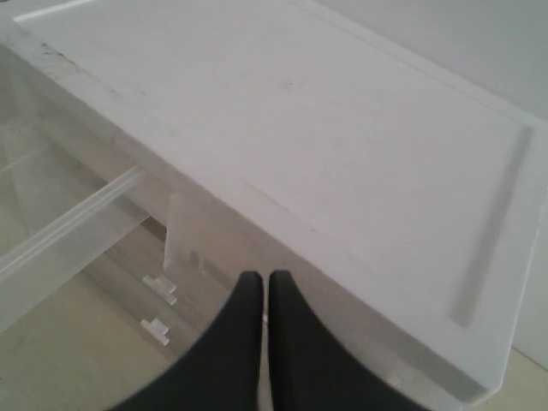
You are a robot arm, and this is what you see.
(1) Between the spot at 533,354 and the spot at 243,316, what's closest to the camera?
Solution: The spot at 243,316.
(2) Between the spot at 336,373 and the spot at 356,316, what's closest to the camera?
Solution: The spot at 336,373.
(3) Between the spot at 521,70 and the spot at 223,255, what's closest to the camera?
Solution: The spot at 223,255.
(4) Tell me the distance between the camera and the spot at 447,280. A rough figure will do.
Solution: 20 cm.
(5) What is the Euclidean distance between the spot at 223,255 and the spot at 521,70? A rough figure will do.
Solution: 26 cm.
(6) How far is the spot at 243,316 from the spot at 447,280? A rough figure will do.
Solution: 15 cm.
